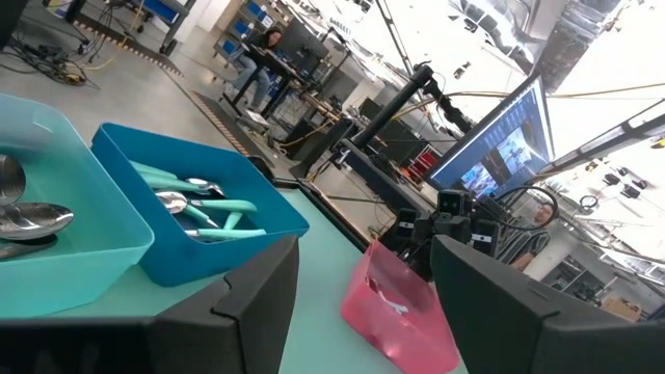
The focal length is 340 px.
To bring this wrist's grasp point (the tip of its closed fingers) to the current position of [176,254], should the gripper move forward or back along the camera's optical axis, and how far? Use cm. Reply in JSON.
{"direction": "forward", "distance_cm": 19.8}

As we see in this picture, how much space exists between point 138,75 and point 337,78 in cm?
237.0

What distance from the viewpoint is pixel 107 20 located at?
354.8 cm

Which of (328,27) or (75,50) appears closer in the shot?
(75,50)

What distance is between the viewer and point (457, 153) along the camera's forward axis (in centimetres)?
99.3

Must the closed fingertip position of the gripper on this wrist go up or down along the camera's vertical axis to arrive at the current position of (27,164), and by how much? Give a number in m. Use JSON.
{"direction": "up", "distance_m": 0.043}

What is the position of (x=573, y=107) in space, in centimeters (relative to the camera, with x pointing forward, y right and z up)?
(303.5, 216.9, 75.3)

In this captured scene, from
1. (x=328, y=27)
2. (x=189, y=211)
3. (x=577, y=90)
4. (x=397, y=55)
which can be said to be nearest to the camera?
(x=189, y=211)

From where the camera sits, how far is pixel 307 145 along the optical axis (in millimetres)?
4557

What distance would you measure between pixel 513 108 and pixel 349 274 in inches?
28.53

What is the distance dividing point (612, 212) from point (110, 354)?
4336mm

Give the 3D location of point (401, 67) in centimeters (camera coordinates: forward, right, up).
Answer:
(414.1, 81.8, 152.0)

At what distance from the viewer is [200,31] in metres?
4.852

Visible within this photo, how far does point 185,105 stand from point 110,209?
371.1 cm

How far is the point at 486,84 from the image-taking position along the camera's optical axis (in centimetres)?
367.6

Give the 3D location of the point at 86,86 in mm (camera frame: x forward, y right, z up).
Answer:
(2455, -1836, 763)

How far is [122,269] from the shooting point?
26.0 centimetres

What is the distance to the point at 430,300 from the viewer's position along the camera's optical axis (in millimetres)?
689

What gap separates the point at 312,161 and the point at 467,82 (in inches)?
77.15

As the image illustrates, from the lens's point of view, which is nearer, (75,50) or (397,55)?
(75,50)

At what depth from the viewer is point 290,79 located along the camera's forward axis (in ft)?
15.142

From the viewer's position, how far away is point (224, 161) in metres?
0.563

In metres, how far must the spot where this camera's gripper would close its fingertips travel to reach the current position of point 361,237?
0.760

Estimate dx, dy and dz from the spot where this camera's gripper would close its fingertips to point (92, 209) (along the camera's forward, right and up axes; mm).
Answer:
(179, -220, 2)

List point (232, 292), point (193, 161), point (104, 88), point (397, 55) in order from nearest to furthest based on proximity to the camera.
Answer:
point (232, 292), point (193, 161), point (104, 88), point (397, 55)

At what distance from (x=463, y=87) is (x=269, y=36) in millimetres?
2465

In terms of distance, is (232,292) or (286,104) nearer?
(232,292)
